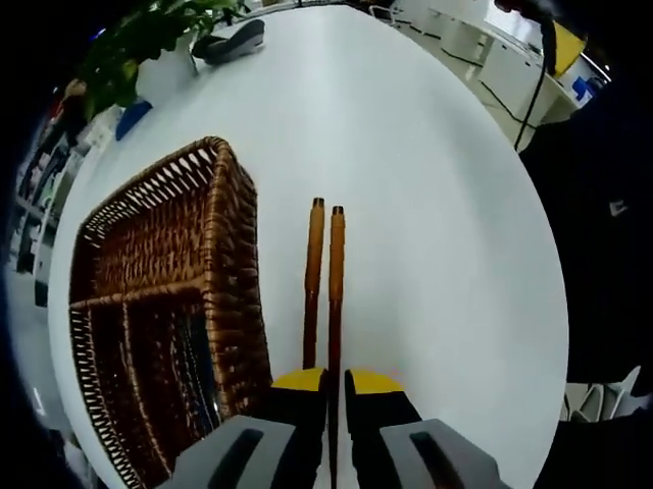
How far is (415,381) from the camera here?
118mm

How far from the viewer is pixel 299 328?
12.9cm

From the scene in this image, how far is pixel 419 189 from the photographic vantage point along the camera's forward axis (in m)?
0.150

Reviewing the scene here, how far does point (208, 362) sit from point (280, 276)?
0.270ft

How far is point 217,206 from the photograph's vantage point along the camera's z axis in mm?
97

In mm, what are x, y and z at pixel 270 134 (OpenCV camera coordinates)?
(-63, -119, 170)

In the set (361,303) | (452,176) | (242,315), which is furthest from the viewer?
(452,176)

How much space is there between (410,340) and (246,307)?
0.333ft

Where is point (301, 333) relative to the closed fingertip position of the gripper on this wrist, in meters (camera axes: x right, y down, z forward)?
(-0.020, -0.006, 0.004)

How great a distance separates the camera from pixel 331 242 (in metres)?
0.139

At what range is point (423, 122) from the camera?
0.558 ft

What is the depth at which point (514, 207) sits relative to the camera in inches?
5.72

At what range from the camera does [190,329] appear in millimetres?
125

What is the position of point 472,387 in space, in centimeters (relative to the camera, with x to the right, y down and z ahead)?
(9.6, 9.0, 11.3)

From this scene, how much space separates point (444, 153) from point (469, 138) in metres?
0.052

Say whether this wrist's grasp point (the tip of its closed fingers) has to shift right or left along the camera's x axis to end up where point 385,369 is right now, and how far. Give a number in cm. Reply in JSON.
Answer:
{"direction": "right", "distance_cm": 3.2}

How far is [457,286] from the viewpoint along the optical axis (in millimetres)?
131

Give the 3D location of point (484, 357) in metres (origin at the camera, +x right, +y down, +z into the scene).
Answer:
(0.105, 0.068, 0.118)

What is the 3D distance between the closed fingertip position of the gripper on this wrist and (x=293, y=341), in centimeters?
2.6

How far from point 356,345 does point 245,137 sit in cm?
20.8

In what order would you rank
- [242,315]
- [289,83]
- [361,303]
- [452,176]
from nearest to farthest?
[242,315]
[361,303]
[452,176]
[289,83]

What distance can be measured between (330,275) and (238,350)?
7.0cm

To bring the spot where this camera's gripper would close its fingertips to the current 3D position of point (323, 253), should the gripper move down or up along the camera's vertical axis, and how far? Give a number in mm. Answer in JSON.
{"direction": "up", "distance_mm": 56}

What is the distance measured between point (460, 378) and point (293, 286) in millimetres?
132

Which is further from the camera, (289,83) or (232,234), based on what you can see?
(289,83)

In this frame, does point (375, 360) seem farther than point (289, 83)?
No

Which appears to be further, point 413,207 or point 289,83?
point 289,83
